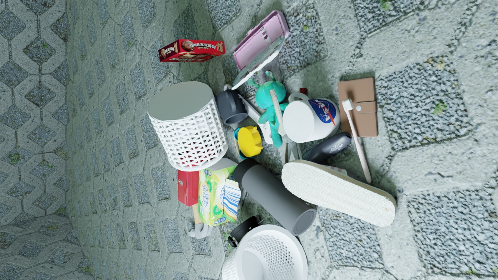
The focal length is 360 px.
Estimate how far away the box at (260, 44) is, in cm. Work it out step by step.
Opposite edges: (280, 11), (232, 88)
Actual size ≈ 23.6 cm
Size in pixels = √((280 − 232)² + (88 − 11)²) = 91 px
Depth = focal length × actual size ÷ size in pixels = 360 × 23.6 ÷ 91 = 93.4 cm
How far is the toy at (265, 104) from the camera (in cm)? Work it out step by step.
Opposite edges: (266, 70), (278, 147)
Actual size ≈ 19.4 cm
Size in pixels = √((278 − 266)² + (147 − 70)²) = 78 px
Depth = focal length × actual size ÷ size in pixels = 360 × 19.4 ÷ 78 = 89.5 cm
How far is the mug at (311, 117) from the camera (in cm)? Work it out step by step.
Opposite edges: (283, 118), (340, 118)
Actual size ≈ 12.8 cm
Size in pixels = 340 − 283 = 57 px
Depth = focal length × actual size ÷ size in pixels = 360 × 12.8 ÷ 57 = 80.8 cm
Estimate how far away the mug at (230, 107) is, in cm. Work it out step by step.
Opposite edges: (224, 90), (237, 123)
Actual size ≈ 9.7 cm
Size in pixels = √((237 − 224)² + (123 − 90)²) = 35 px
Depth = focal length × actual size ÷ size in pixels = 360 × 9.7 ÷ 35 = 99.8 cm
